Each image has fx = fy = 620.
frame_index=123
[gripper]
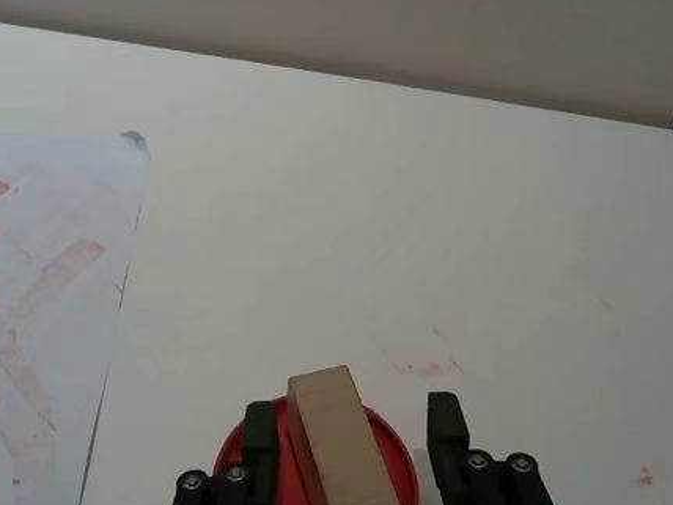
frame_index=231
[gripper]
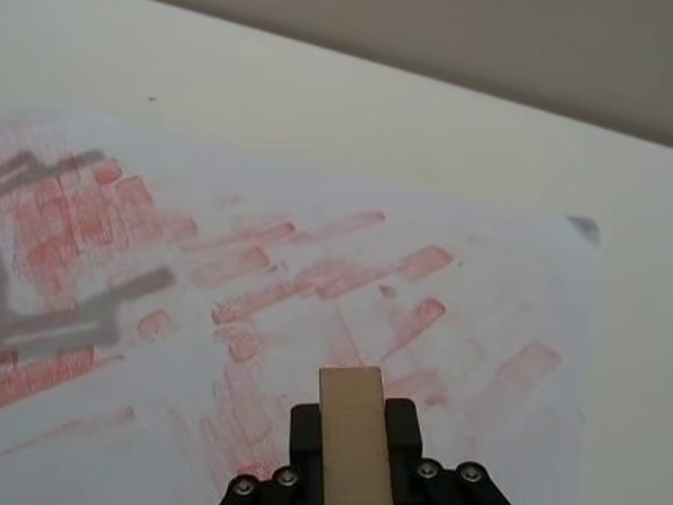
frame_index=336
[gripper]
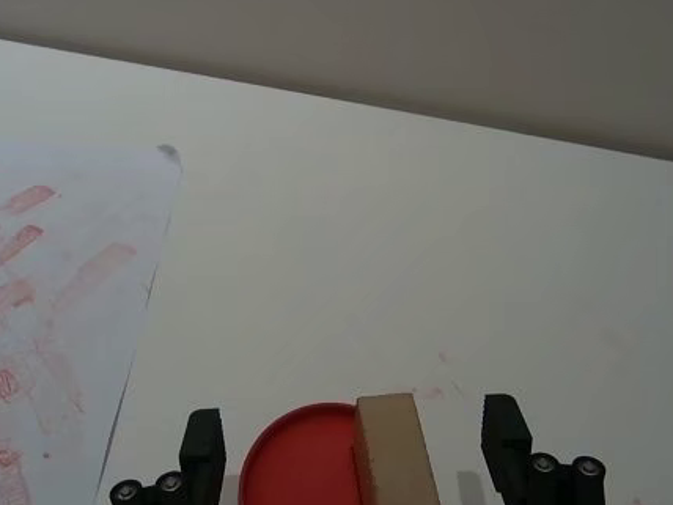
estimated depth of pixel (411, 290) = 0.270 m
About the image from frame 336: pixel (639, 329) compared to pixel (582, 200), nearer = pixel (639, 329)
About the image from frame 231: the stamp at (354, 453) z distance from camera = 0.157 m
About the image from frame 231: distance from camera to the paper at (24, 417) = 0.206 m
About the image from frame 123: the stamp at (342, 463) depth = 0.156 m
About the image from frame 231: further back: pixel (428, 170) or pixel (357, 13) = pixel (357, 13)
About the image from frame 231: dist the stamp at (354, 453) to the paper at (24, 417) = 0.120 m
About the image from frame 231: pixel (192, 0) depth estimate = 0.377 m
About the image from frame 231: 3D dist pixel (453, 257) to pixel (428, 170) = 0.050 m
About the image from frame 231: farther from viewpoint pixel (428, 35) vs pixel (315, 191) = pixel (428, 35)
